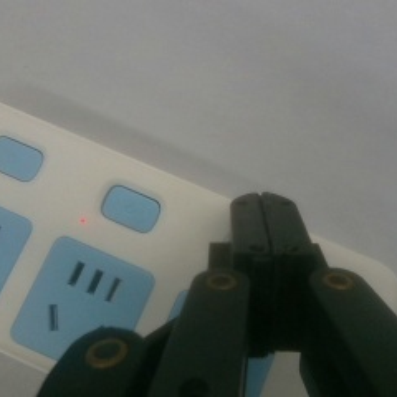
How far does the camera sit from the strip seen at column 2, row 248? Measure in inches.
~4.6in.
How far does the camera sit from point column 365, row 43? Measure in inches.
~6.0in.
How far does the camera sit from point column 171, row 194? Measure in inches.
~4.6in.
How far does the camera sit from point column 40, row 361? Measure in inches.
~4.3in.
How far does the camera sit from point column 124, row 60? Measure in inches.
~6.2in.
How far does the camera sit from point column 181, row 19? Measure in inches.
~6.2in.
